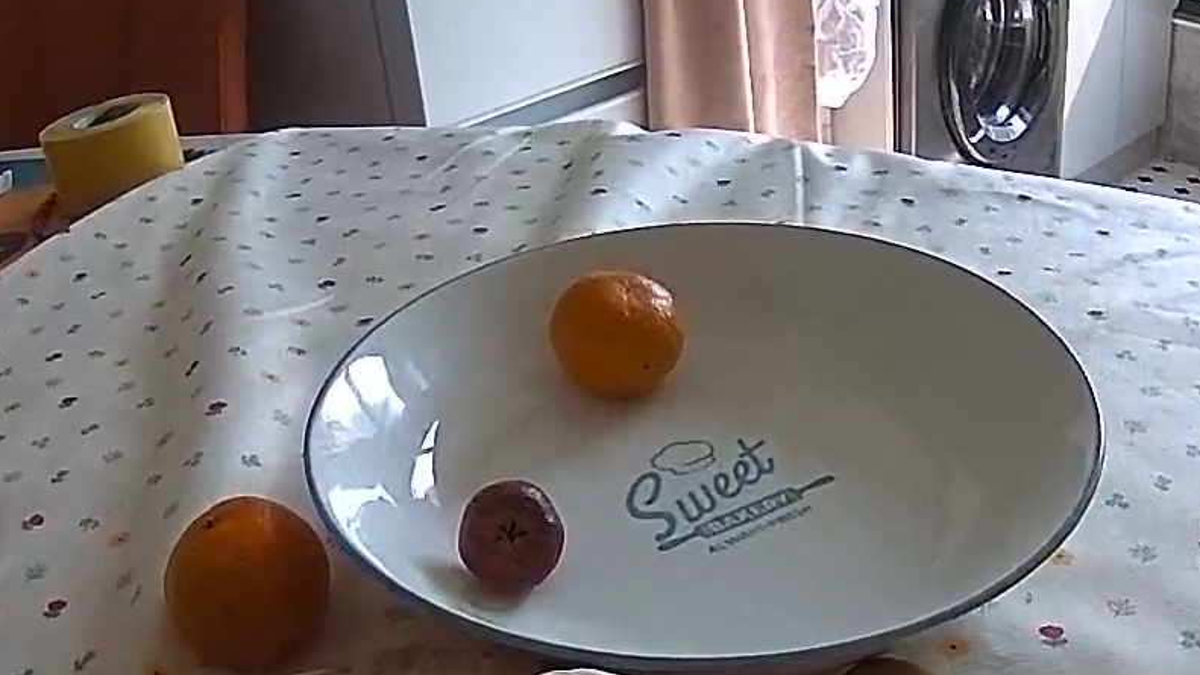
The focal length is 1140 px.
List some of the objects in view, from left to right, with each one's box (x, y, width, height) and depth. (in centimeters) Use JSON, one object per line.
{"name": "yellow tape roll", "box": [41, 94, 143, 124], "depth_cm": 58.8}
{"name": "orange fruit", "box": [164, 496, 167, 176], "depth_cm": 26.7}
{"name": "dark red fruit", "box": [458, 479, 106, 116], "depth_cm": 27.6}
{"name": "orange fruit", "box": [549, 272, 135, 128], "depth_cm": 34.0}

